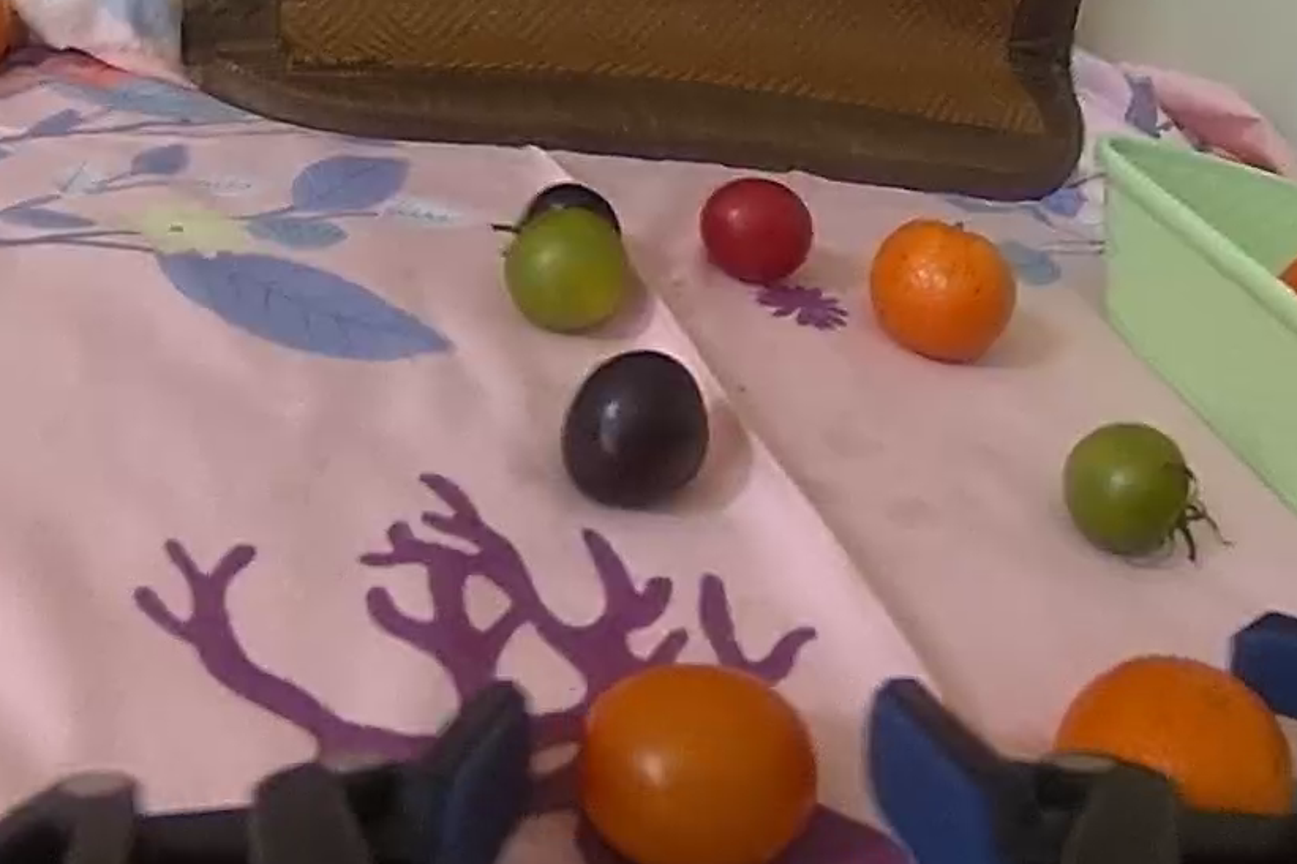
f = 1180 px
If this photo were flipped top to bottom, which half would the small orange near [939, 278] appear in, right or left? right
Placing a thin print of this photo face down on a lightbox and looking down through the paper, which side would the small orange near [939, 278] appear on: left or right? left
